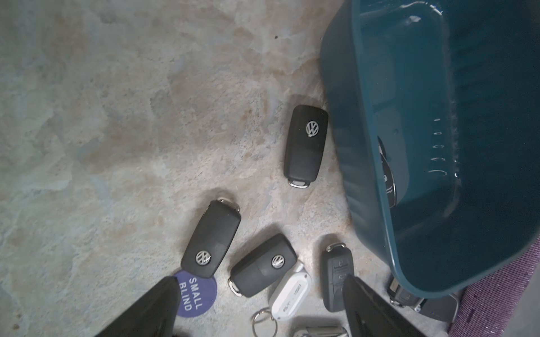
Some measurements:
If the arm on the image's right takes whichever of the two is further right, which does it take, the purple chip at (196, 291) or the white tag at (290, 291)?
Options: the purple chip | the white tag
the white tag

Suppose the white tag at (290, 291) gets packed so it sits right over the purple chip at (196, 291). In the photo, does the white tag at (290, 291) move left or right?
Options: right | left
left

